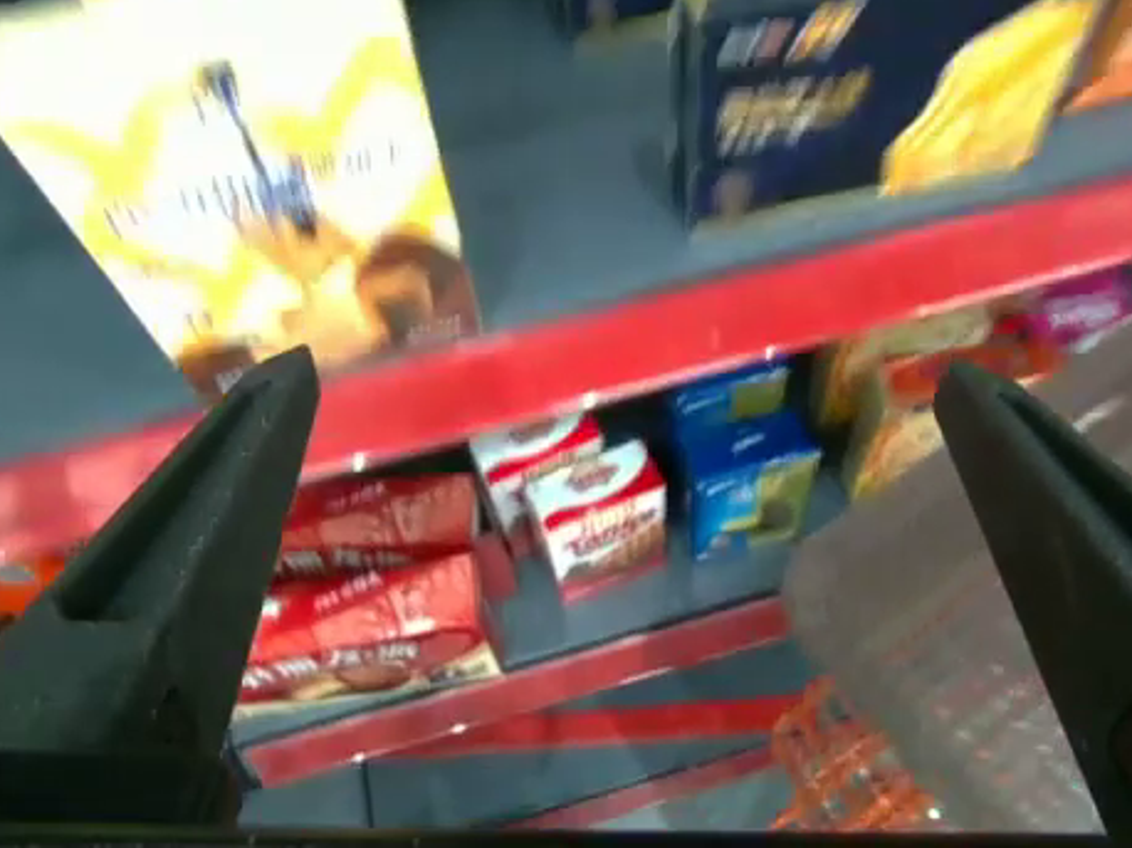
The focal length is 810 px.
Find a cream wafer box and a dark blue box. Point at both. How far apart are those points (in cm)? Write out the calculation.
Cream wafer box: pixel (233, 169), depth ~ 24.0 cm
Dark blue box: pixel (903, 82), depth ~ 31.5 cm
Difference in the image plane ~ 23.7 cm
Depth difference = 31.5 - 24.0 = 7.5 cm
Distance = sqrt(difference in the image plane**2 + depth difference**2) = sqrt(23.7**2 + 7.5**2) = 24.9 cm
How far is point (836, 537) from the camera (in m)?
0.336
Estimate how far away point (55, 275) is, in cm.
37.8
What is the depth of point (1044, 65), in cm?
32.2
